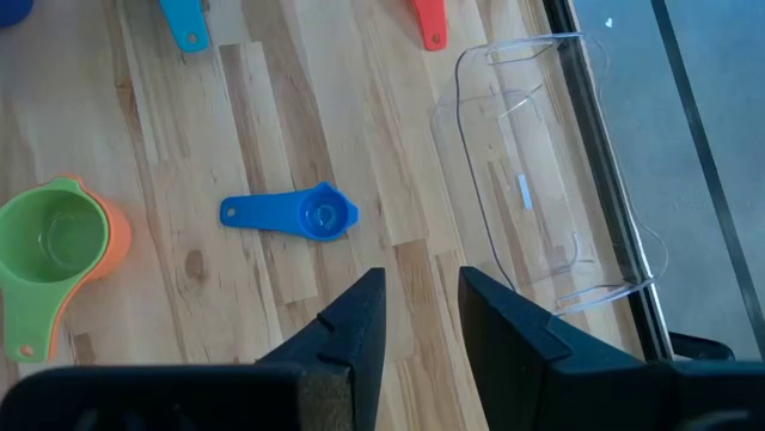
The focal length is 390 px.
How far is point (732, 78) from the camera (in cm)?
175.3
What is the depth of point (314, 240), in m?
0.41
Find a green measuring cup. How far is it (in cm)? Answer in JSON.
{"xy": [54, 225], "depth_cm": 34.3}
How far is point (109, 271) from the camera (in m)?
0.36
